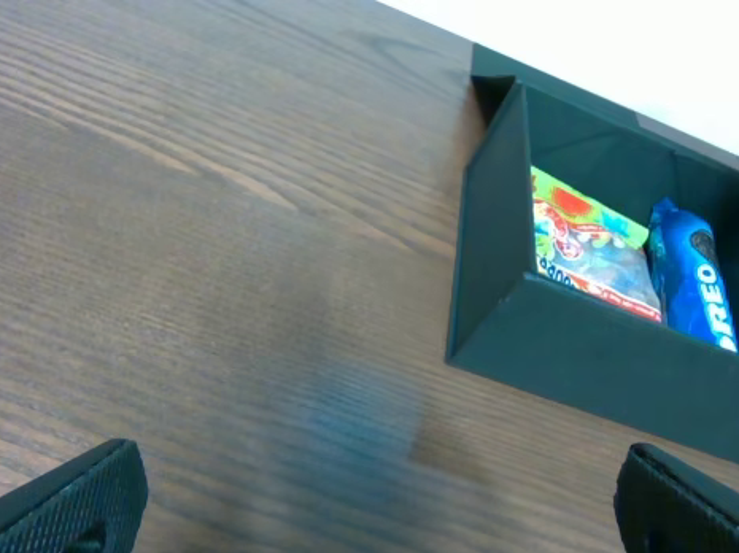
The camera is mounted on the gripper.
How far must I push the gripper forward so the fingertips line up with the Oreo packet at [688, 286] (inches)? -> ~8.5 in.
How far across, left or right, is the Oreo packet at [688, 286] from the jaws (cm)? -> 19.4 cm right.
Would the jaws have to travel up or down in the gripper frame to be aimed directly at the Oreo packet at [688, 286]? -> Down.
